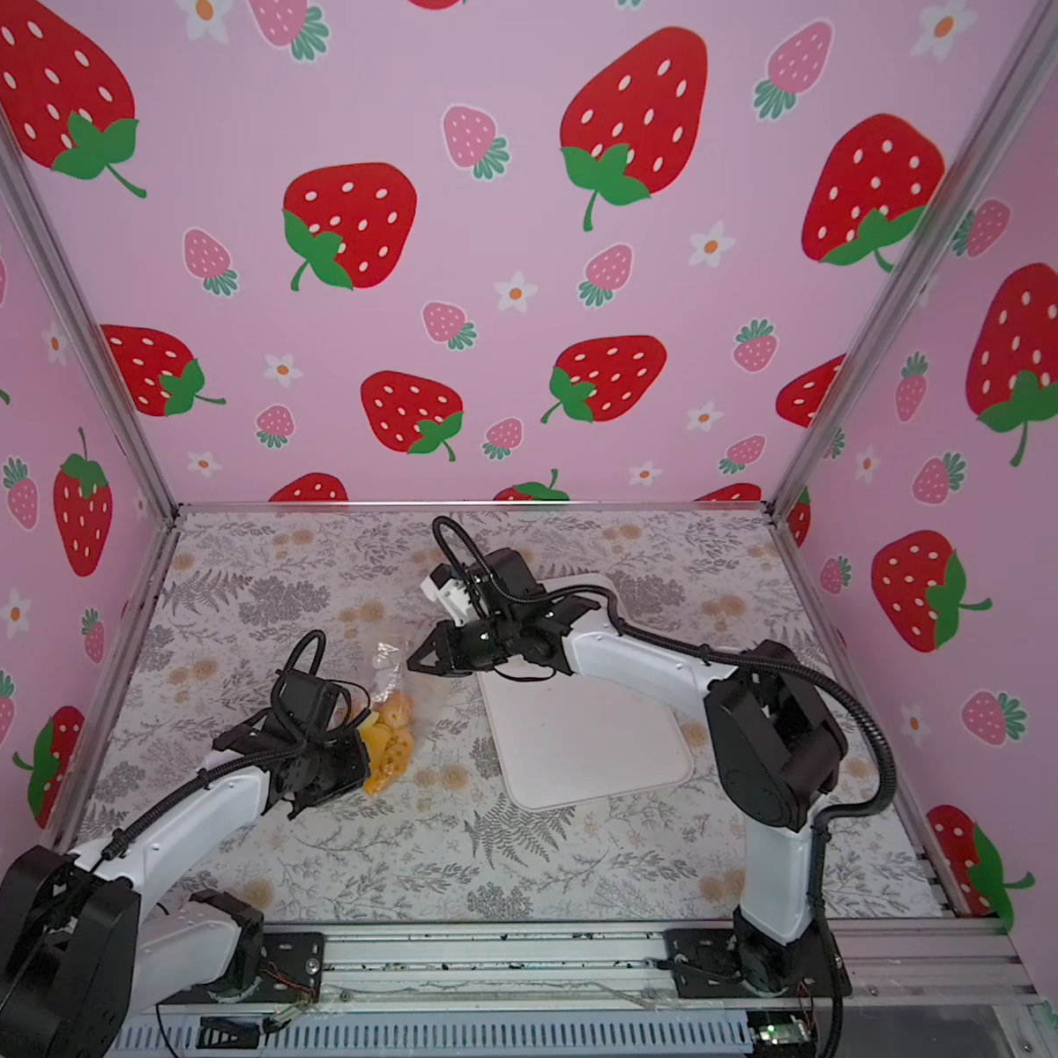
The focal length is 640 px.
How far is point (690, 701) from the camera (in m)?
0.556
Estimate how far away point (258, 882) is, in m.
0.822
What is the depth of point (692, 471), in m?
1.223
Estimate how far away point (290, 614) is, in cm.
108.8
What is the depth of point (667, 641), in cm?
59.8
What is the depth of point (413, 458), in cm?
119.0
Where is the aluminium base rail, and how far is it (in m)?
(919, 988), 0.744 m
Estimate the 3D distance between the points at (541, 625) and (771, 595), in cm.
62.3
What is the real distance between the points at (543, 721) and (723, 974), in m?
0.368
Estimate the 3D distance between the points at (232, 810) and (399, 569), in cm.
62.9
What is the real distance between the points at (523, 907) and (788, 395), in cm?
91.6
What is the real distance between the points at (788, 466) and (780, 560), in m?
0.184
